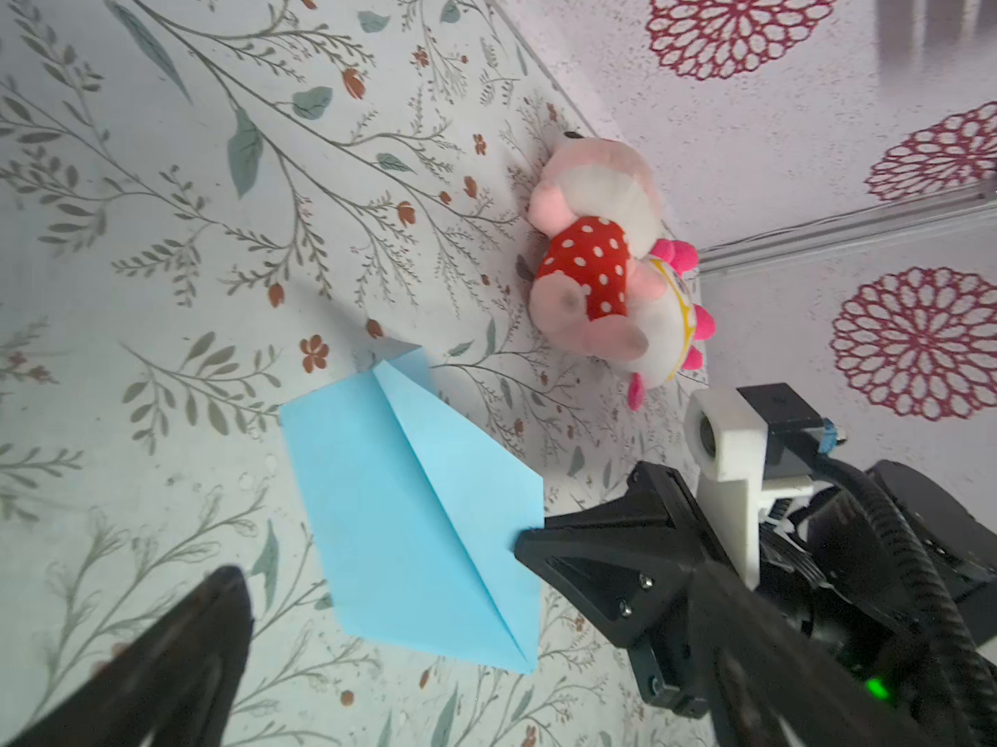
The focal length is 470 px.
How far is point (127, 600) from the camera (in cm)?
16.0
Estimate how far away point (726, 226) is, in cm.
79.0
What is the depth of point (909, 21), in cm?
44.2
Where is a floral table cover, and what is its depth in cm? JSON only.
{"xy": [199, 138], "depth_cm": 20.1}
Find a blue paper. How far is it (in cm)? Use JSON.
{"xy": [423, 499], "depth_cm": 22.5}
